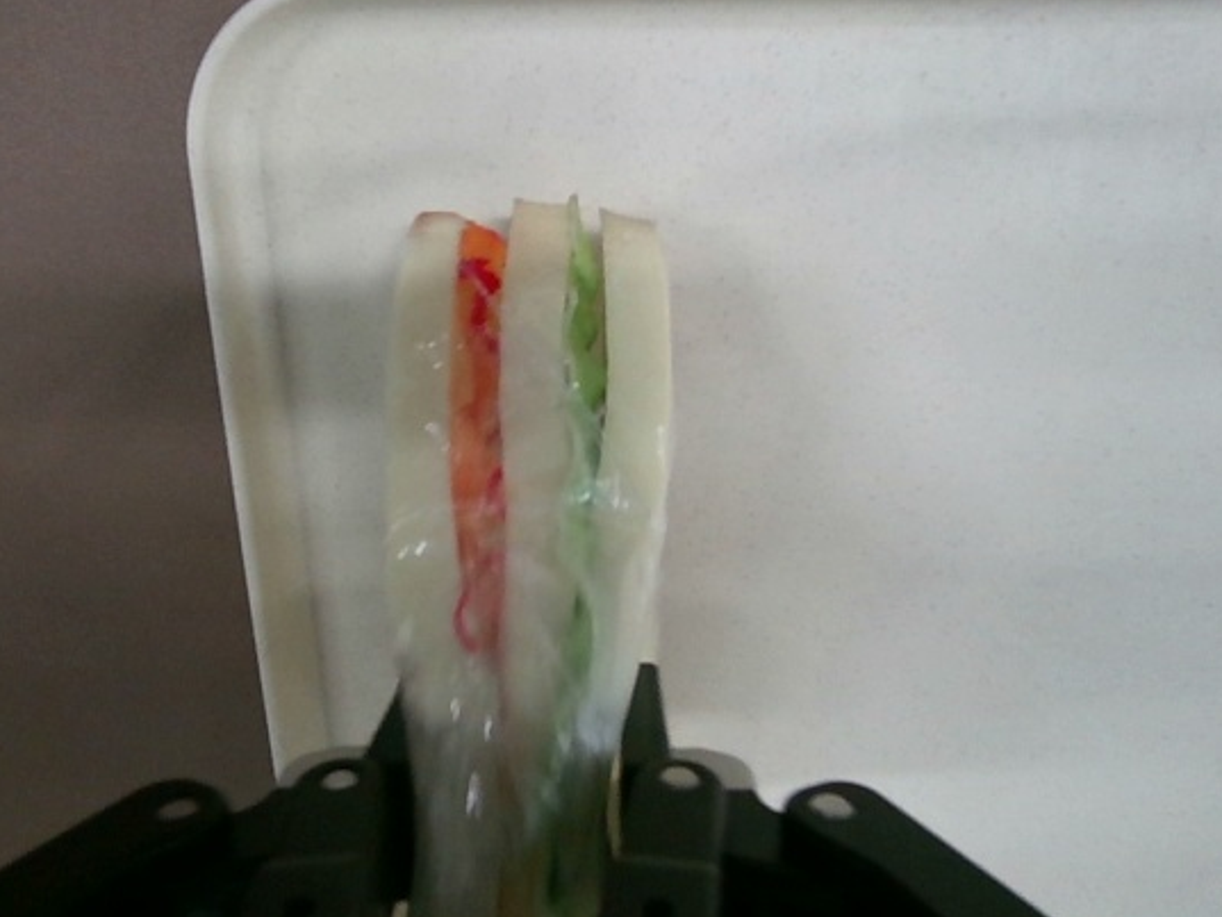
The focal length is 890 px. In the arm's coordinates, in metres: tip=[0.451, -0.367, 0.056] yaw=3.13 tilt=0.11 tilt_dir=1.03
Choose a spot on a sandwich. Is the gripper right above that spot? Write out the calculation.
Sandwich: at (526, 529)
Going straight down, the gripper lands at: (536, 708)
Offset right in the picture ≈ 0.002 m
Offset up in the picture ≈ 0.045 m
Picture right, in the arm's axes = (cos(yaw), sin(yaw)) = (cos(3.13), sin(3.13)) = (-1.000, 0.012)
Picture up, in the arm's axes = (-sin(yaw), cos(yaw)) = (-0.012, -1.000)
Move = offset right × picture right + offset up × picture up = 0.002 × (-1.000, 0.012) + 0.045 × (-0.012, -1.000) = (-0.003, -0.045) m
Target = tip + move = (0.451, -0.367) + (-0.003, -0.045) = (0.448, -0.412) m
Length of the move = √((-0.003)² + (-0.045)²) = 0.045 m
Lined up (within 0.02 m)? 0.045 ≥ 0.02, so no
